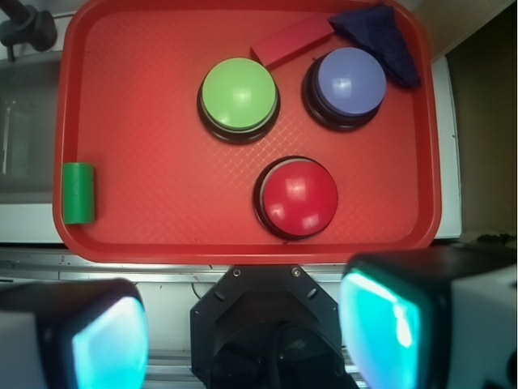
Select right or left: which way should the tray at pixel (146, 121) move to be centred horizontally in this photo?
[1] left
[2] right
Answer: 2
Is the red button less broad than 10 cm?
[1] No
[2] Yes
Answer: 2
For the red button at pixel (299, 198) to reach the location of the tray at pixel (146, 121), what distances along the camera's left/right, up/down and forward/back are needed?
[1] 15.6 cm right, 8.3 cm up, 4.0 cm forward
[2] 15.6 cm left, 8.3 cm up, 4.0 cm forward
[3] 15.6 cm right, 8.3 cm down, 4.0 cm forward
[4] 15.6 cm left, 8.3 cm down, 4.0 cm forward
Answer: 2
